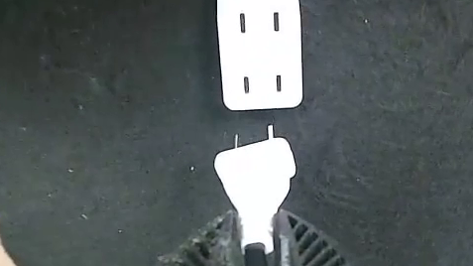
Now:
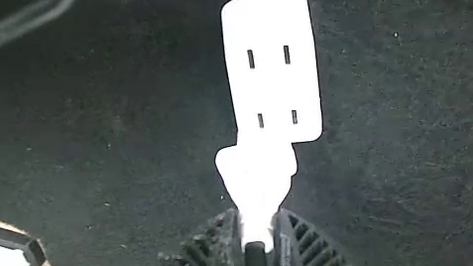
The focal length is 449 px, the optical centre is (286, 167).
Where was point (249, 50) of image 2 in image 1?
[241, 13]
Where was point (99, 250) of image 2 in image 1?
[55, 222]
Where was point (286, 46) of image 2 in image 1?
[276, 13]
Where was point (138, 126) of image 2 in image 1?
[115, 89]
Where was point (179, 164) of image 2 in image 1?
[154, 131]
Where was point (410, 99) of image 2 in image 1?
[374, 82]
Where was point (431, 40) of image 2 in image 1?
[396, 29]
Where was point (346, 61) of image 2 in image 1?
[322, 41]
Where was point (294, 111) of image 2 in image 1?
[278, 77]
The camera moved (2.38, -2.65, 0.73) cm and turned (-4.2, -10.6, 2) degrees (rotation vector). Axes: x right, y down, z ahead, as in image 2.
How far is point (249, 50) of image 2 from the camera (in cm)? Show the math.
In image 1: (241, 13)
Lens distortion: small
With the camera's turn undone = (241, 13) rotated by (4.2, 10.6, -2) degrees = (318, -24)
Parallax in y = -24 - 50 = -74 px
Pixels from centre = -24 - 167 = -191 px
Depth = (focal length * move down - pixels from centre * move ahead) / parallax = (449 * (-2.65) - (-191) * 0.73) / (-74) = (-1189.85 - (-139.43)) / (-74) = -1050.42 / (-74) = 14.2 cm
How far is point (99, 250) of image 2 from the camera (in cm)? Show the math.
In image 1: (55, 222)
Lens distortion: small
With the camera's turn undone = (55, 222) rotated by (4.2, 10.6, -2) degrees = (154, 192)
Parallax in y = 192 - 250 = -58 px
Pixels from centre = 192 - 167 = 25 px
Depth = (focal length * move down - pixels from centre * move ahead) / parallax = (449 * (-2.65) - 25 * 0.73) / (-58) = (-1189.85 - 18.25) / (-58) = -1208.1 / (-58) = 20.8 cm
